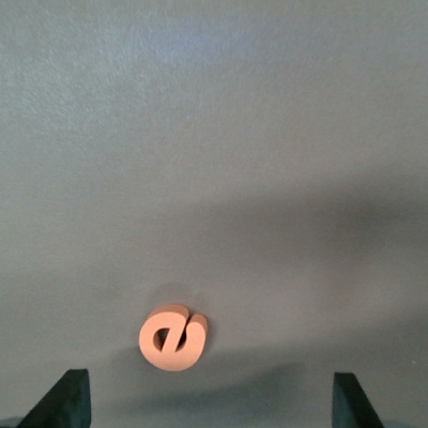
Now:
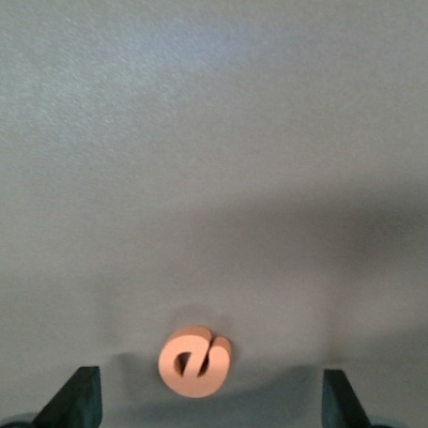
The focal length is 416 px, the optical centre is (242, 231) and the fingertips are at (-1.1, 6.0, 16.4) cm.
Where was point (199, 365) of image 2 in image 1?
[177, 340]
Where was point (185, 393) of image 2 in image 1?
[165, 367]
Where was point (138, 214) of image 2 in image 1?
[119, 199]
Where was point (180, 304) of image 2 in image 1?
[165, 291]
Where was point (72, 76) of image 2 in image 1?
[52, 66]
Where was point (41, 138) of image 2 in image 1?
[23, 126]
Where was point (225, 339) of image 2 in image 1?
[201, 316]
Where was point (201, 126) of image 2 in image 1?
[176, 114]
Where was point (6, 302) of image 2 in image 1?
out of view
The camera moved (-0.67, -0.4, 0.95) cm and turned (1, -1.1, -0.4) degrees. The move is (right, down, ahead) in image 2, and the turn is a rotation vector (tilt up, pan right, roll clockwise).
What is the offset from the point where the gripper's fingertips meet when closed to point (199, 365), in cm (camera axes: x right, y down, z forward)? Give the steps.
Same point in image 1: (177, 340)
Lens distortion: small
With the camera's turn undone = (177, 340) rotated by (-1, 1.1, 0.4) degrees = (184, 347)
Parallax in y = 347 − 365 = -18 px
Pixels from centre = 347 − 231 = 116 px
Depth = (focal length × move down − pixels from centre × move ahead) / parallax = (416 × (-0.4) − 116 × 0.95) / (-18) = (-166.4 − 110.2) / (-18) = -276.6 / (-18) = 15.4 cm
Right of the camera = (x − centre x) × depth / focal length = (199 − 242) × 15.4 / 416 = -1.6 cm
Down from the camera = (y − centre y) × depth / focal length = (365 − 231) × 15.4 / 416 = 5.0 cm
From the fingertips = (right, down, depth) − fingertips = (-1.6, 5.0, 15.4) − (-1.1, 6.0, 16.4) = (-0.5, -1.0, -1.0) cm
Between the fingers? maybe
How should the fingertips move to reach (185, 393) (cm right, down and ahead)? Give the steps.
Same point in image 1: (165, 367)
Lens distortion: small
With the camera's turn undone = (165, 367) rotated by (-1, 1.1, 0.4) degrees = (172, 374)
Parallax in y = 374 − 393 = -19 px
Pixels from centre = 374 − 231 = 143 px
Depth = (focal length × move down − pixels from centre × move ahead) / parallax = (416 × (-0.4) − 143 × 0.95) / (-19) = (-166.4 − 135.85) / (-19) = -302.25 / (-19) = 15.9 cm
Right of the camera = (x − centre x) × depth / focal length = (185 − 242) × 15.9 / 416 = -2.2 cm
Down from the camera = (y − centre y) × depth / focal length = (393 − 231) × 15.9 / 416 = 6.2 cm
From the fingertips = (right, down, depth) − fingertips = (-2.2, 6.2, 15.9) − (-1.1, 6.0, 16.4) = (-1.1, 0.2, -0.5) cm
Between the fingers? yes
